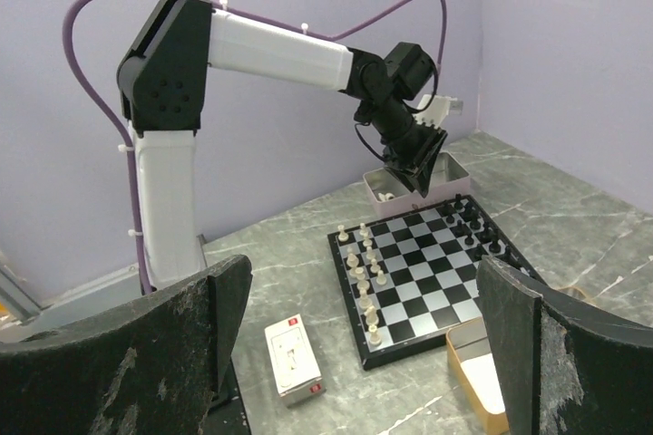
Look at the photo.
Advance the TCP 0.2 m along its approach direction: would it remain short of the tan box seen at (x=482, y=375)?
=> No.
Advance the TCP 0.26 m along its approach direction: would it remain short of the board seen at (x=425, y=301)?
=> No.
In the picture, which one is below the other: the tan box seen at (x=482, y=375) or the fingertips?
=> The tan box seen at (x=482, y=375).
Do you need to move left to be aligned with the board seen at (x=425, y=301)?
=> No.
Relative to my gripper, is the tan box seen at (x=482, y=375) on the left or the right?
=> Right.
